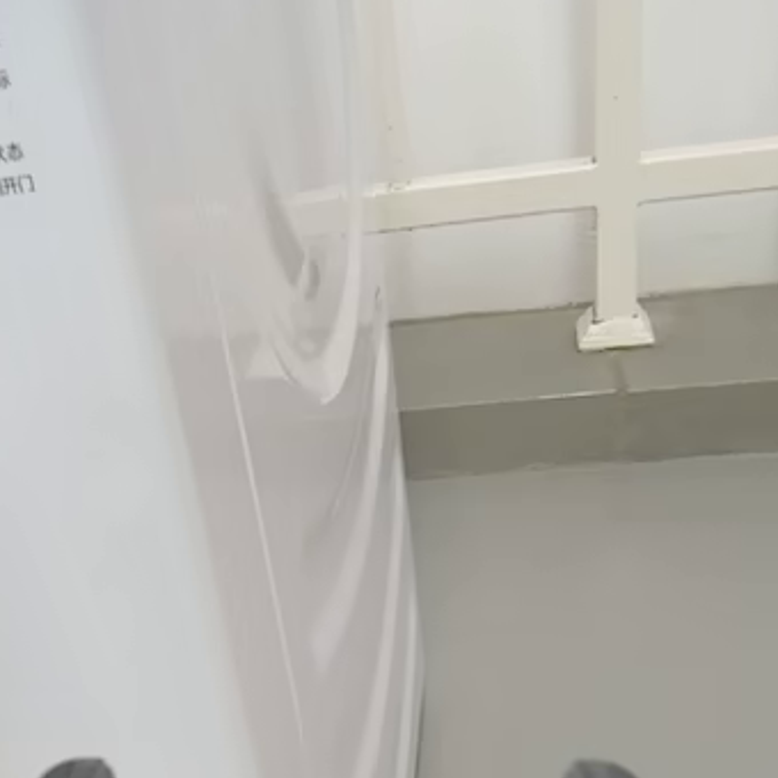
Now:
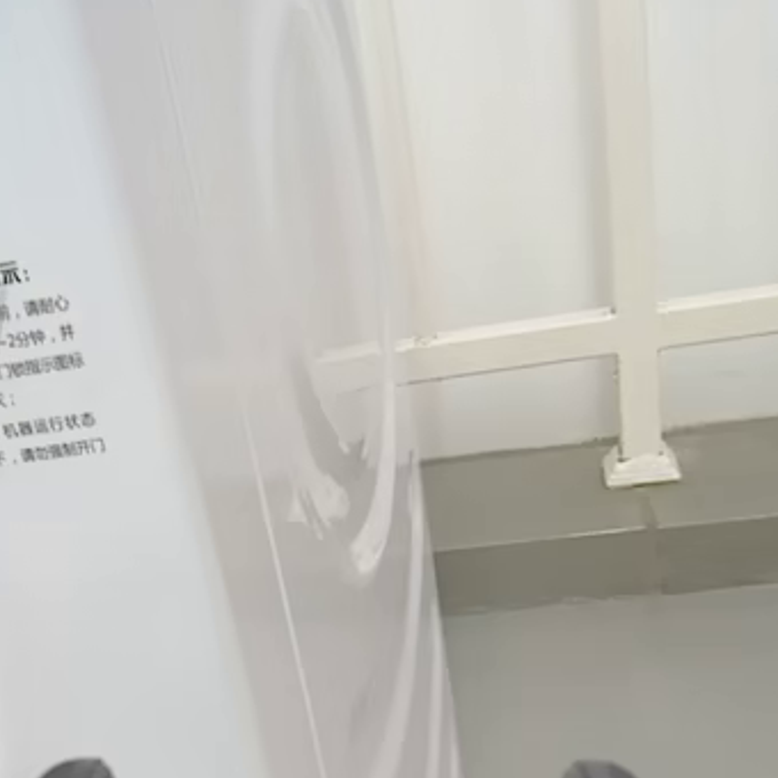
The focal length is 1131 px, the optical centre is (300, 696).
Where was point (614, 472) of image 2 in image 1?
[587, 334]
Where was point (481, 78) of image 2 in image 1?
out of view
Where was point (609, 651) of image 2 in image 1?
[575, 518]
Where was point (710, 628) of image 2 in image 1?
[677, 497]
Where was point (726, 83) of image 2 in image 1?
out of view
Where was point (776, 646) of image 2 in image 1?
[743, 517]
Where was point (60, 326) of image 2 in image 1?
out of view
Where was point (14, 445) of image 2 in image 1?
out of view
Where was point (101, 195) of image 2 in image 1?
out of view
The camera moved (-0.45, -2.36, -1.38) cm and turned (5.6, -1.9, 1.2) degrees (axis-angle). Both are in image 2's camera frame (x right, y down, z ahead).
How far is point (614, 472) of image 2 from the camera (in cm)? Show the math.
Match in image 1: (587, 334)
Lens distortion: small
Corrected for the turn = (587, 334) rotated by (-5.6, 1.9, -1.2) degrees = (613, 444)
Parallax in y = 444 − 472 = -28 px
Pixels from centre = 444 − 696 = -252 px
Depth = (focal length × move down − pixels from centre × move ahead) / parallax = (1131 × (-2.36) − (-252) × (-1.38)) / (-28) = (-2669.16 − 347.76) / (-28) = -3016.92 / (-28) = 107.7 cm
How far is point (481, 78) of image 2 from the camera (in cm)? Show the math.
Match in image 1: out of view, so can't triangulate
Estimated depth ≈ 100.1 cm
